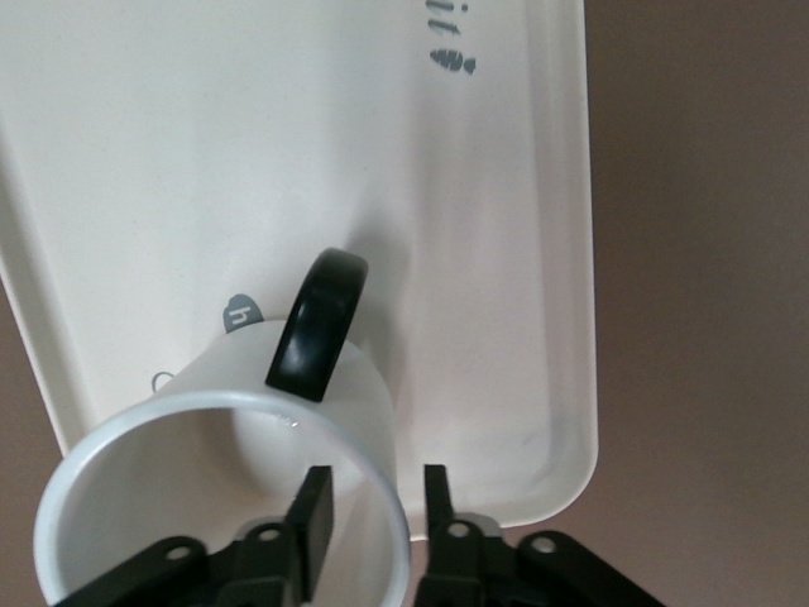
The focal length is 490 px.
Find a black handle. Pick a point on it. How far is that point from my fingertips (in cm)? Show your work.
Where the fingertips would meet: pixel (377, 494), depth ≈ 16.4 cm
Black handle: pixel (321, 315), depth ≈ 12.9 cm
Ahead = object depth - fingertip depth = 12.9 - 16.4 = -3.5 cm
Right of the fingertips ≈ -1.2 cm
Down from the fingertips ≈ -6.1 cm
Distance = sqrt(ahead^2 + right^2 + down^2) = sqrt((-3.5)^2 + (-1.2)^2 + (-6.1)^2) = 7.1 cm
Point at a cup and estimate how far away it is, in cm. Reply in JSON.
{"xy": [211, 455], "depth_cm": 20.6}
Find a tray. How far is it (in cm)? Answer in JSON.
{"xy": [197, 144], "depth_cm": 18.4}
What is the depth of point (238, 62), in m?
0.18
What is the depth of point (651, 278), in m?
0.20
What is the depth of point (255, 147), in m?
0.18
